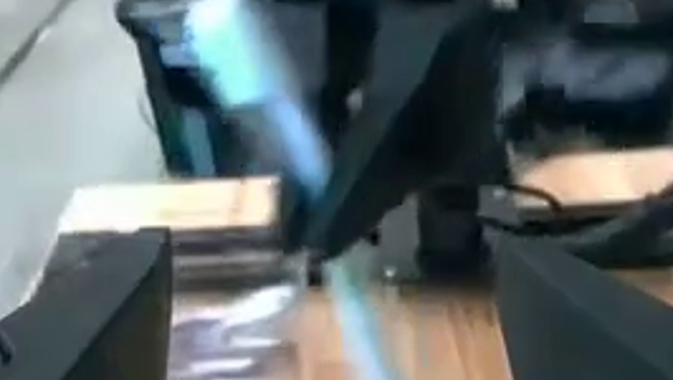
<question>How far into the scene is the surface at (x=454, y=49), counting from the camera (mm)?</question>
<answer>242mm</answer>
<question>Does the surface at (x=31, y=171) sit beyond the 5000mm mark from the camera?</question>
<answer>No</answer>
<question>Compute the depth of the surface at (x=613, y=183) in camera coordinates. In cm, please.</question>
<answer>81.0cm</answer>
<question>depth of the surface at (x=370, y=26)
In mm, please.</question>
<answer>257mm</answer>
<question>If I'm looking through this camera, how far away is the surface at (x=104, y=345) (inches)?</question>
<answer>2.9in</answer>
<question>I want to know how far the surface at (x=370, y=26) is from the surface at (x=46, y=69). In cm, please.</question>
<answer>346.4cm</answer>
